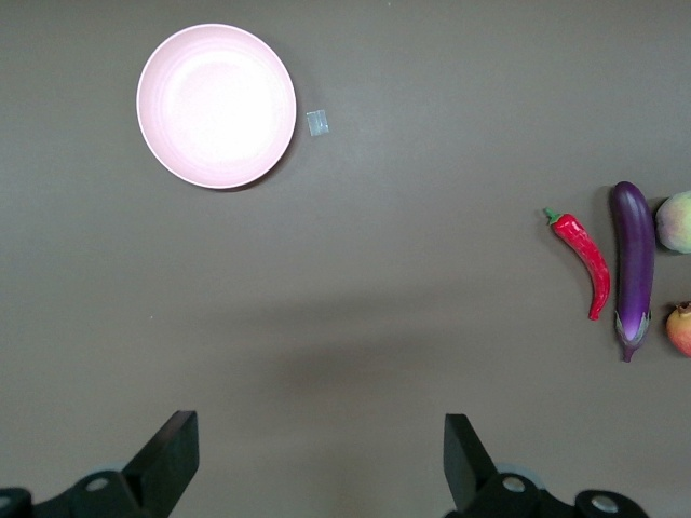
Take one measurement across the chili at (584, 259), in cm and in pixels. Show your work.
True size ≈ 14.0 cm
Edge pixels: (565, 214), (604, 306)
Size in pixels = √((604 − 565)² + (306 − 214)²) = 100 px
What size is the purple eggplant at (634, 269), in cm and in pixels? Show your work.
True size ≈ 22.3 cm
Edge pixels: (632, 183), (637, 348)
Size in pixels = √((637 − 632)² + (348 − 183)²) = 165 px
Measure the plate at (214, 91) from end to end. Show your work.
True size ≈ 19.8 cm
Edge pixels: (216, 24), (216, 188)
Size in pixels = 188 − 24 = 164 px
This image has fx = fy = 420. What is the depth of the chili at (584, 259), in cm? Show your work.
Distance = focal length × true size / size in pixels = 420 × 14.0 / 100 = 58.8 cm
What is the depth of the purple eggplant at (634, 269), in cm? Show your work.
Distance = focal length × true size / size in pixels = 420 × 22.3 / 165 = 56.8 cm
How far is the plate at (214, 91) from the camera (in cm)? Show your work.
Distance = focal length × true size / size in pixels = 420 × 19.8 / 164 = 50.7 cm
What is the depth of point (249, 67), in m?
0.529
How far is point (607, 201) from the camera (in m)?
0.565
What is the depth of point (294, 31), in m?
0.530
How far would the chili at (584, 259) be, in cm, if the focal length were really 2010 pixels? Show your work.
Distance = focal length × true size / size in pixels = 2010 × 14.0 / 100 = 281.4 cm
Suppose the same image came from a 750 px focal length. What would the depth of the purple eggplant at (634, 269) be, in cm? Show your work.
Distance = focal length × true size / size in pixels = 750 × 22.3 / 165 = 101.4 cm
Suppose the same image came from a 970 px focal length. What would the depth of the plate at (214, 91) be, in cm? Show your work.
Distance = focal length × true size / size in pixels = 970 × 19.8 / 164 = 117.1 cm
